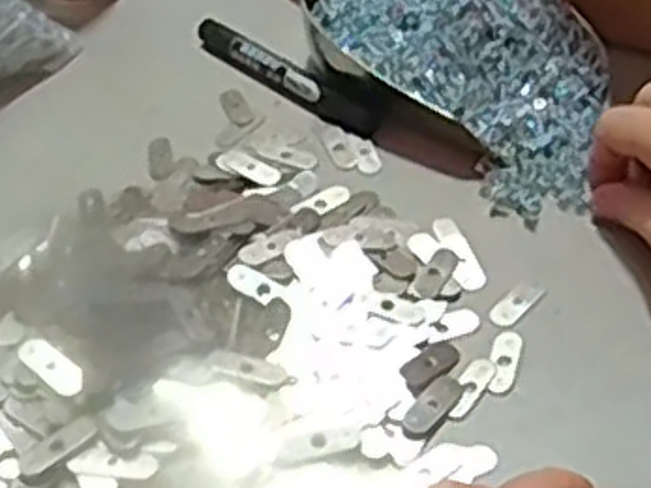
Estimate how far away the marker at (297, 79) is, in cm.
59.6
